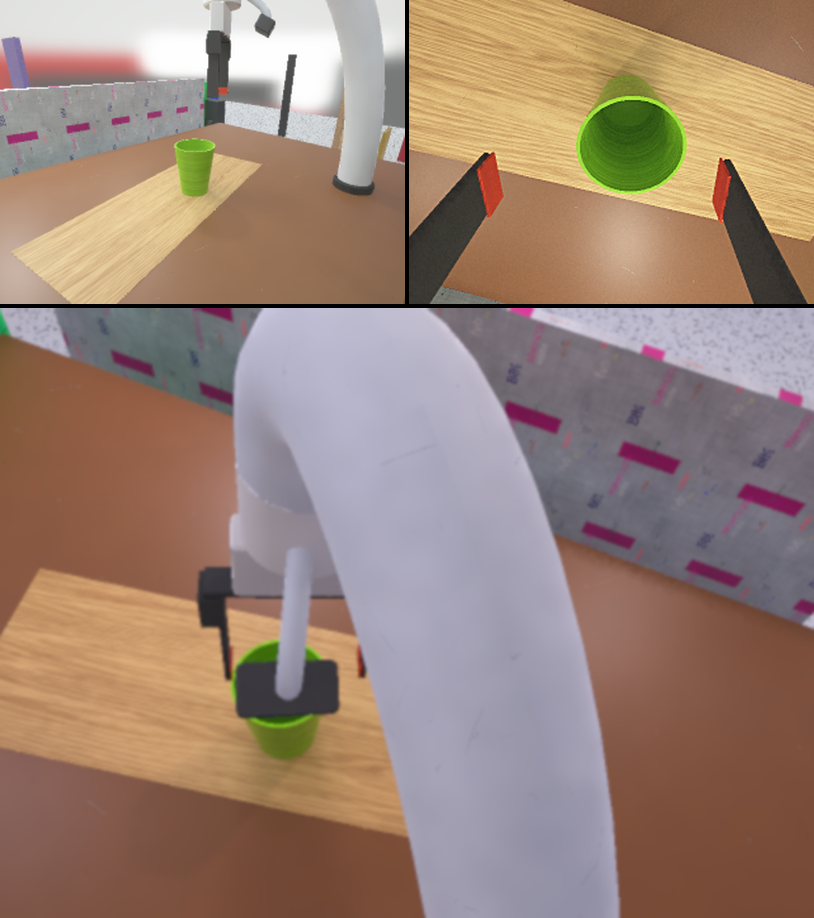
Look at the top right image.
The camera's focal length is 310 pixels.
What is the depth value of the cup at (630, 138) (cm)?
34 cm
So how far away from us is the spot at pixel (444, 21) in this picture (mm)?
317 mm
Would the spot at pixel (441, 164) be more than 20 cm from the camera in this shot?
yep
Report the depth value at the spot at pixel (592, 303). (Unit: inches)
20 in
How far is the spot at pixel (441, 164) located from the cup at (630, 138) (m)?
0.23 m
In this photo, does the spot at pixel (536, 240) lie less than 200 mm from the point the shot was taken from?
nope
